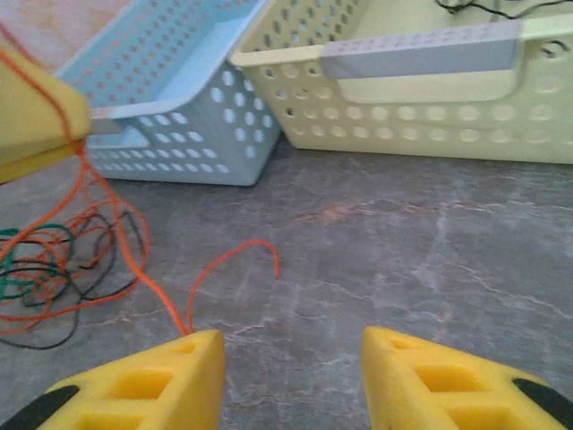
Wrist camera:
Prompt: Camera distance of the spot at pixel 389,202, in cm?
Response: About 20.0 centimetres.

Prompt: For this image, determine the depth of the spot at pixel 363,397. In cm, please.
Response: About 14.7 centimetres.

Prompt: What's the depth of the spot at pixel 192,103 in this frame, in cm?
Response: About 18.4 centimetres.

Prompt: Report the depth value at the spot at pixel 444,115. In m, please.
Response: About 0.174 metres.

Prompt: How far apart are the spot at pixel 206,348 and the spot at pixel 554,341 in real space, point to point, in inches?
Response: About 5.3 inches.

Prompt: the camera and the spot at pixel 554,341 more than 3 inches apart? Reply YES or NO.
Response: YES.

